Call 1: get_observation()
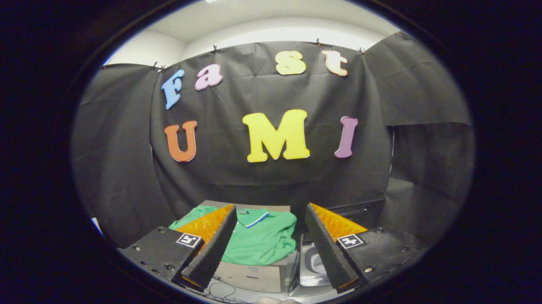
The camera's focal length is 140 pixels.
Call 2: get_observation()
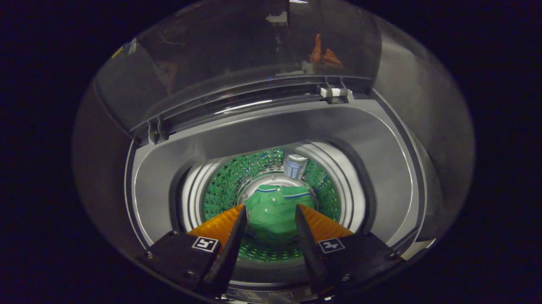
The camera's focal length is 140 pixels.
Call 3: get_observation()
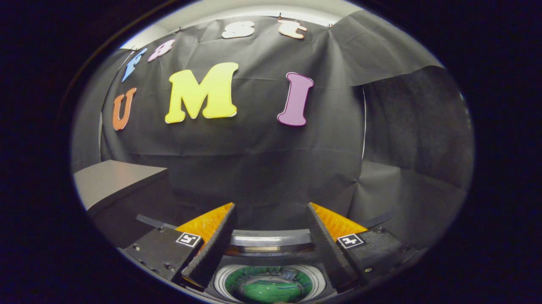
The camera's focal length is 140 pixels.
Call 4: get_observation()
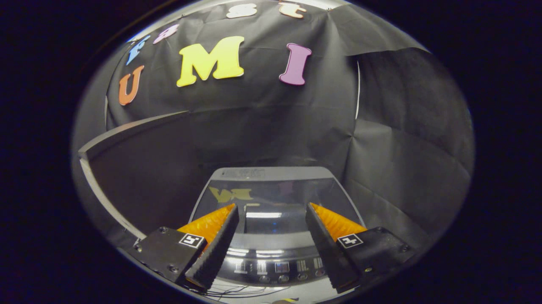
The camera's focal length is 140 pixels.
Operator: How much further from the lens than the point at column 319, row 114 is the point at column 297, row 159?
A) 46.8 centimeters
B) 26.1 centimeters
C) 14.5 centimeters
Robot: C
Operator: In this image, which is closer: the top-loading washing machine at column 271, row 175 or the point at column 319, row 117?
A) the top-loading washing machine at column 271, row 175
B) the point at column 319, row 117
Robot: A
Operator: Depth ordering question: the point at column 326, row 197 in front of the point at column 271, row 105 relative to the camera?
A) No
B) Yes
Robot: B
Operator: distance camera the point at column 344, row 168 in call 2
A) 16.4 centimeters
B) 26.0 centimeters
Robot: A
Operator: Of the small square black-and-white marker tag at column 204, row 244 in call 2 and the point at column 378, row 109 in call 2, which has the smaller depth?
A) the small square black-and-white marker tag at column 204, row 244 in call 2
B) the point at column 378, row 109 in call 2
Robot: A
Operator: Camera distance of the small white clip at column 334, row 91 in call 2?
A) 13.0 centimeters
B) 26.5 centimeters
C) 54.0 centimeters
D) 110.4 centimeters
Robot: A
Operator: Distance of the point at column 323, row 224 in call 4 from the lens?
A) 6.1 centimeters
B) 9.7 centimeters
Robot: B
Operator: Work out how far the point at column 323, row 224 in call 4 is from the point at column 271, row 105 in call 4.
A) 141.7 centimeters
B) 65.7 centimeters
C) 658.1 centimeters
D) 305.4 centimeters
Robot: B
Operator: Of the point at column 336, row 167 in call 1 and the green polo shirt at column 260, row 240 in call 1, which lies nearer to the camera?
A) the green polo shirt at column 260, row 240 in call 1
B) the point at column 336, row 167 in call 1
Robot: A
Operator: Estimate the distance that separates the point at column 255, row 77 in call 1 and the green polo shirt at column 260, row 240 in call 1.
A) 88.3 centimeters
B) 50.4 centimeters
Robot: A
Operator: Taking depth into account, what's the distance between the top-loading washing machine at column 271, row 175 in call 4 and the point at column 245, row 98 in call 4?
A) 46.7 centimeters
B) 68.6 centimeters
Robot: A
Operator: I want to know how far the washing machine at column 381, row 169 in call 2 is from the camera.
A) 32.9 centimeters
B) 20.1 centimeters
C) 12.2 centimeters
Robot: C
